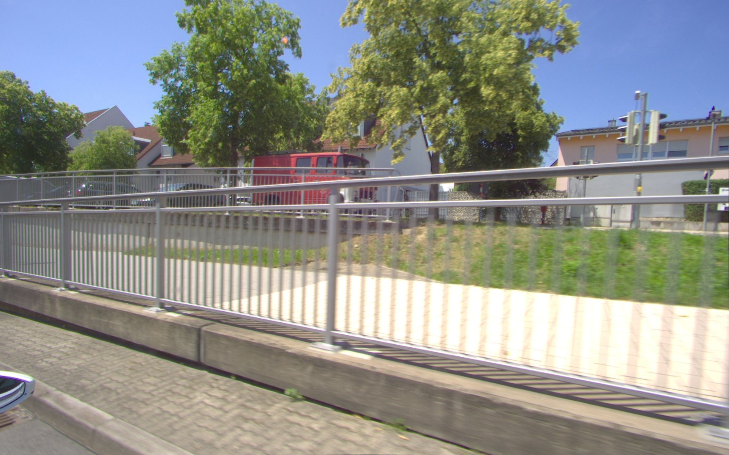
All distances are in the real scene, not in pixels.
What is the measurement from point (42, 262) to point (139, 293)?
2873mm

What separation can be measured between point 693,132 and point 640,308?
2745 centimetres

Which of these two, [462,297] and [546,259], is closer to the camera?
[462,297]

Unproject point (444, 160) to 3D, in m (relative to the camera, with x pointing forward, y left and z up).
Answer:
(21.98, -4.68, 4.16)

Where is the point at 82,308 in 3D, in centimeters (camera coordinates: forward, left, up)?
(483, 366, -92)

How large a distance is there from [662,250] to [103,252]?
29.9ft

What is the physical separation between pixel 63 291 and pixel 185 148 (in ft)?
40.8

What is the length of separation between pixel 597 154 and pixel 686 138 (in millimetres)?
4931

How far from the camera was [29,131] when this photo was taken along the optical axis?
2121cm

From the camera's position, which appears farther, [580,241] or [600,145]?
[600,145]

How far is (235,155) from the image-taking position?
16.4m

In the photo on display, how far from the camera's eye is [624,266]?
6312mm

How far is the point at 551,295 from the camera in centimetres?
535

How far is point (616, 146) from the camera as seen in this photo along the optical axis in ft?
86.7

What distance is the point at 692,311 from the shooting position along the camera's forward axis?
4453 mm

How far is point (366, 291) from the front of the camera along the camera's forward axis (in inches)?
216

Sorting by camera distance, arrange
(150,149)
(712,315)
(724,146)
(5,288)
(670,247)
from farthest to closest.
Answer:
(150,149), (724,146), (670,247), (5,288), (712,315)

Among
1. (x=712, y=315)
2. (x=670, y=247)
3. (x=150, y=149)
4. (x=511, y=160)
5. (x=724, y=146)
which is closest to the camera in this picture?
(x=712, y=315)

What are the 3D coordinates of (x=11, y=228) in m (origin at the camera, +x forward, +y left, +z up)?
(6.62, 6.28, 0.10)

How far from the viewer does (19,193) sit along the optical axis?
16.0 m

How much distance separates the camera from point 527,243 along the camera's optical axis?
774cm

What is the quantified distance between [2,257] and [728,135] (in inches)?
1333

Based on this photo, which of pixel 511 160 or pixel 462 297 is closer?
pixel 462 297
